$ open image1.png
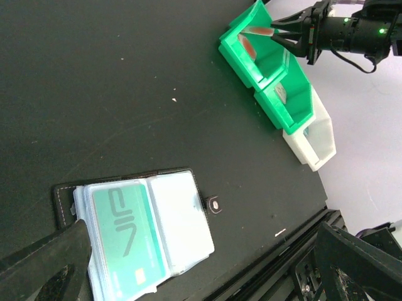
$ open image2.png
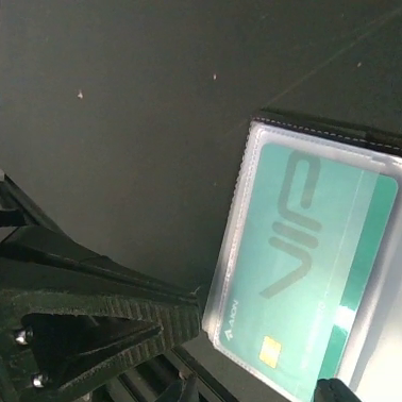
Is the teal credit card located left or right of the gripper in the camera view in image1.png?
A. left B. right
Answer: A
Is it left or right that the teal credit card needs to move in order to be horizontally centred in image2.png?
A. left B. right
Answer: A
